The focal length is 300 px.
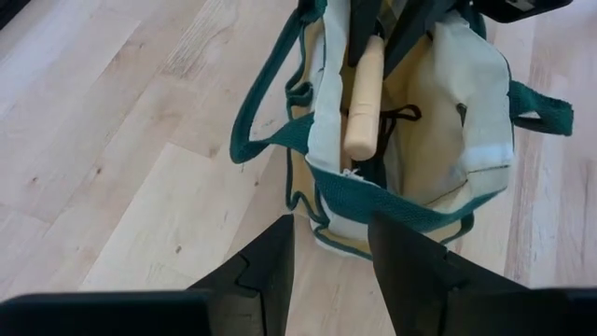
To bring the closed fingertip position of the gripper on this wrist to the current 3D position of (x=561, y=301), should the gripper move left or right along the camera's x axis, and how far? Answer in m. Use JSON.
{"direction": "right", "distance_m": 0.021}

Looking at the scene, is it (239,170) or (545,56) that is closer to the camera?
(239,170)

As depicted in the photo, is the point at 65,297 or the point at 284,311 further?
the point at 284,311

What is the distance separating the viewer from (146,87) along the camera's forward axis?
0.298 m

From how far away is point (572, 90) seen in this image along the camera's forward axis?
353 millimetres

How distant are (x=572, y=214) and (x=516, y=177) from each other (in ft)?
0.207

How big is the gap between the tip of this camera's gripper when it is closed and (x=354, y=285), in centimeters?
16.9

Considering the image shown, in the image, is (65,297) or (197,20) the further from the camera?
(197,20)

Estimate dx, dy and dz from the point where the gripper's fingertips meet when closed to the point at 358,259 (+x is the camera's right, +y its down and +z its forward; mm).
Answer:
(40, 58, 154)

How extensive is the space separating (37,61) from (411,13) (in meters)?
0.346

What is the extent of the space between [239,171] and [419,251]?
8.80 inches

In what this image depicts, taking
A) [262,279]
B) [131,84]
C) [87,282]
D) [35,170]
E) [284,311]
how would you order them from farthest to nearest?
[131,84] → [35,170] → [87,282] → [284,311] → [262,279]

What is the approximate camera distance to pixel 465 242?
27.8 centimetres

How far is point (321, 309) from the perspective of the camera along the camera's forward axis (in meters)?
0.247

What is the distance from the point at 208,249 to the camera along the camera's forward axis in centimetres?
25.4

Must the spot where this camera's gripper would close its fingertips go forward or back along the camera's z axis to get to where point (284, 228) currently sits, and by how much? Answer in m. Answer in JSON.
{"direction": "back", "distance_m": 0.019}

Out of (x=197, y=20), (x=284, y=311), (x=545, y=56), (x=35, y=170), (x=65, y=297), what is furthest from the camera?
(x=545, y=56)

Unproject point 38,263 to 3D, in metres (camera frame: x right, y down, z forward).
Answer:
(-0.208, 0.073, 0.237)

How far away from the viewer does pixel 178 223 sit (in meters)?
0.258

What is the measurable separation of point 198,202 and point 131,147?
3.21 inches

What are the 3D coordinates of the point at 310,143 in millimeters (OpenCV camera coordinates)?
(4, -12, 134)

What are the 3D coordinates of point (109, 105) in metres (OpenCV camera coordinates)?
(-0.183, -0.062, 0.287)

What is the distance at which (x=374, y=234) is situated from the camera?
0.099m

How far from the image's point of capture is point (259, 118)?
0.981ft

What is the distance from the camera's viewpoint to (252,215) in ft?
0.876

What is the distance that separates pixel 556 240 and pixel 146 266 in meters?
0.374

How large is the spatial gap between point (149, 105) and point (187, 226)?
0.416 ft
